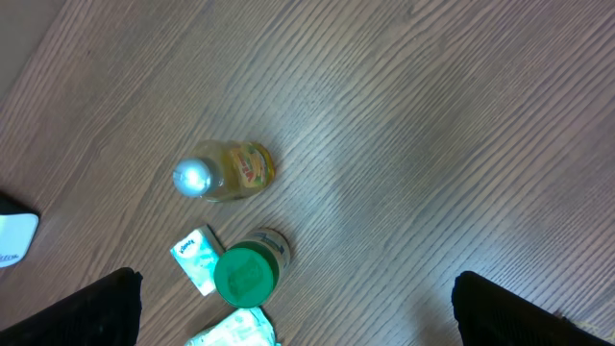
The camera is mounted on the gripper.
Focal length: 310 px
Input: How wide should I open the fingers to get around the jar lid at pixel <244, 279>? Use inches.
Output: Approximately 2.6 in.
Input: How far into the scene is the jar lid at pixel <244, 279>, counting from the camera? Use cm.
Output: Close to 32.5 cm.
